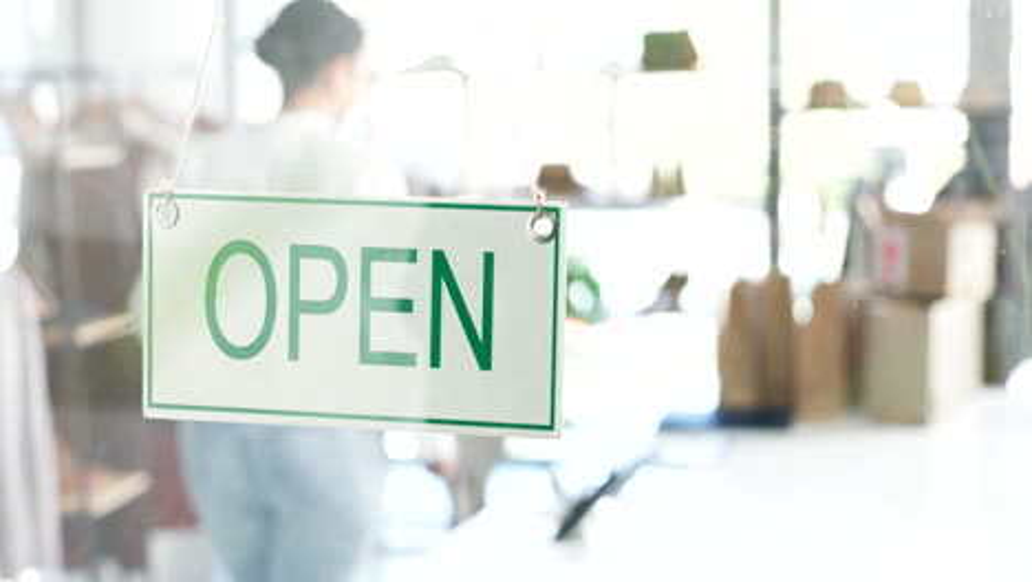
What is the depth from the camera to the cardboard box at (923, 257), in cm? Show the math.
Opposite edges: (873, 250), (997, 250)
Actual size parallel to the image plane ≈ 9.5 cm
Size in pixels = 997 − 873 = 124 px
Focal length ≈ 2140 px
Distance from the camera = focal length × actual size / size in pixels = 2140 × 9.5 / 124 = 164.0 cm
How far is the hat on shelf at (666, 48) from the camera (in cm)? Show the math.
Opposite edges: (641, 56), (698, 56)
Actual size parallel to the image plane ≈ 4.4 cm
Size in pixels = 698 − 641 = 57 px
Distance from the camera = focal length × actual size / size in pixels = 2140 × 4.4 / 57 = 165.2 cm
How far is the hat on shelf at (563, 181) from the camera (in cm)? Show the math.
Opposite edges: (538, 185), (581, 185)
Actual size parallel to the image plane ≈ 3.4 cm
Size in pixels = 581 − 538 = 43 px
Distance from the camera = focal length × actual size / size in pixels = 2140 × 3.4 / 43 = 169.2 cm
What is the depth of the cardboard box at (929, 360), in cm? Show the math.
Opposite edges: (908, 299), (908, 424)
Actual size parallel to the image plane ≈ 9.7 cm
Size in pixels = 424 − 299 = 125 px
Distance from the camera = focal length × actual size / size in pixels = 2140 × 9.7 / 125 = 166.1 cm
